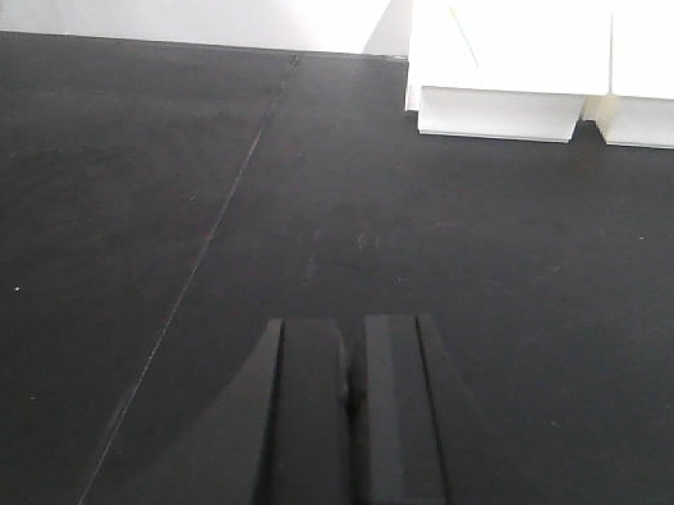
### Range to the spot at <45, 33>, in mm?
The camera is 715 mm from the spot at <45, 33>.

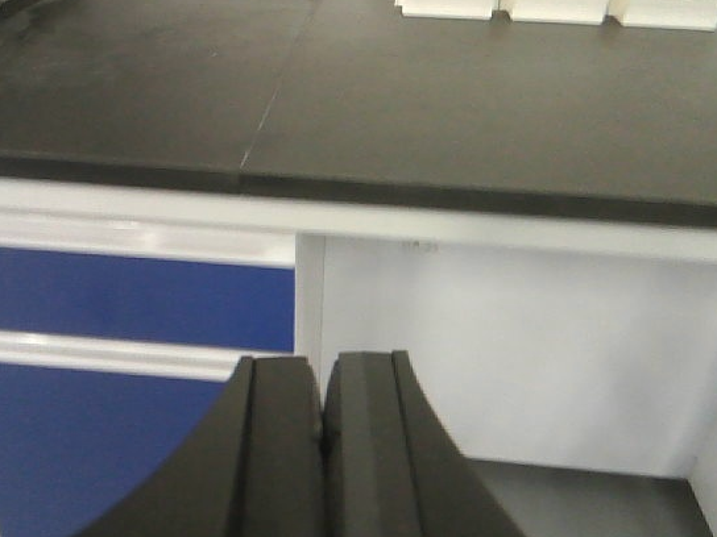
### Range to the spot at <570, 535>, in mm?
The camera is 1115 mm from the spot at <570, 535>.

